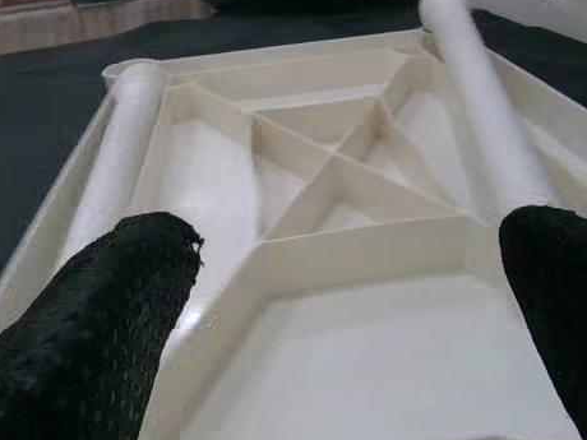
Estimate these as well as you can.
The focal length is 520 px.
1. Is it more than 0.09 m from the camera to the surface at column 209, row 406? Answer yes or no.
yes
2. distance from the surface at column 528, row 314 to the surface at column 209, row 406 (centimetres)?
~13.0 cm
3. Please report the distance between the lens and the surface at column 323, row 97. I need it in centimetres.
~40.4 cm
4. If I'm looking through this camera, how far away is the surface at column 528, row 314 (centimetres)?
~9.1 cm
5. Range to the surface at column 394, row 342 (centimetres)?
~20.1 cm
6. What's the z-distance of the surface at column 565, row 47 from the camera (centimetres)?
~45.4 cm
